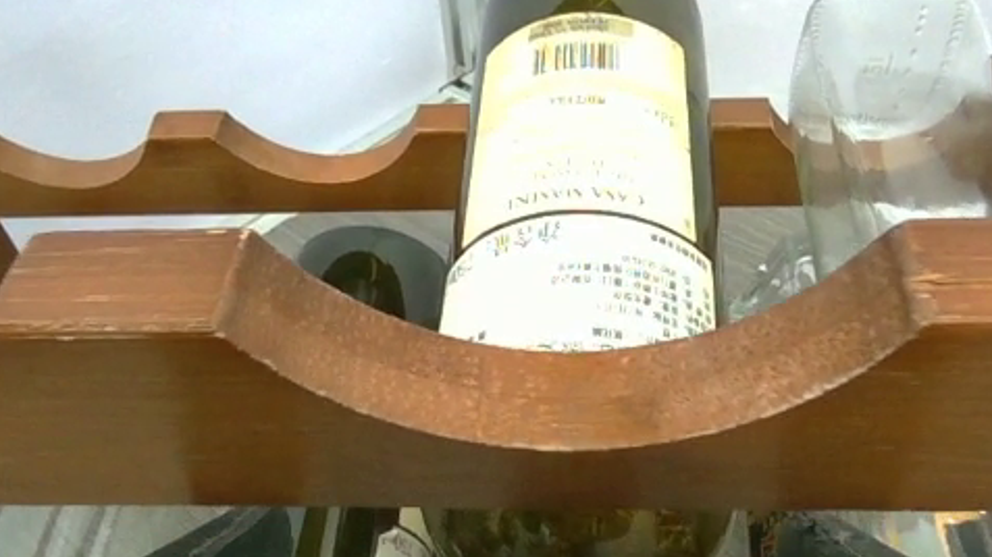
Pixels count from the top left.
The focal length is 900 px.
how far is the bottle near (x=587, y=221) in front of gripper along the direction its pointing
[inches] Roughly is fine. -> 3 inches
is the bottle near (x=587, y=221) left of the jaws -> no
